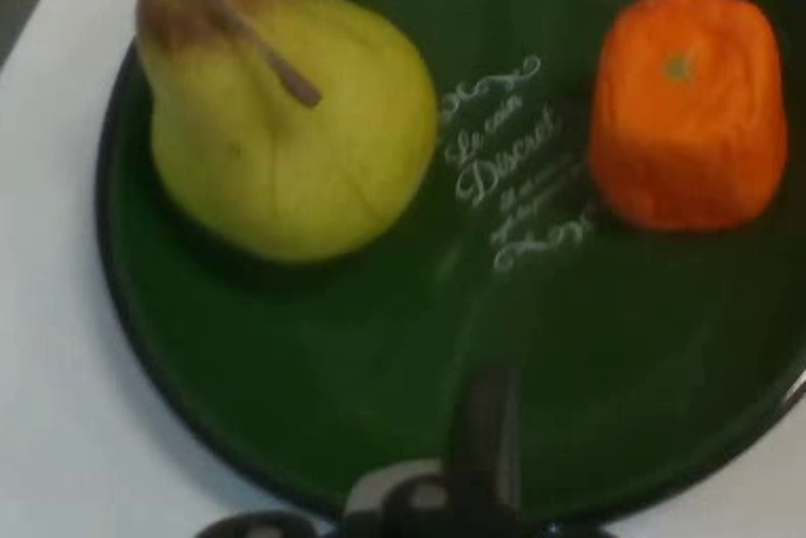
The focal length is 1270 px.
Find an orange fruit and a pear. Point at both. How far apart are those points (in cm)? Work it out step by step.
Orange fruit: at (686, 108), depth ≈ 33.7 cm
Pear: at (279, 136), depth ≈ 32.1 cm
Difference in the image plane ≈ 10.4 cm
Depth difference = 33.7 − 32.1 = 1.6 cm
Distance = √(difference in the image plane² + depth difference²) = √(10.4² + 1.6²) = 10.5 cm
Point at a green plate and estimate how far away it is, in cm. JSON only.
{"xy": [347, 378], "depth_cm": 36.2}
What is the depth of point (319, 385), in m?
0.36
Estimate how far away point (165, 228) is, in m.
0.36
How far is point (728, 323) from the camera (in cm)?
35.7
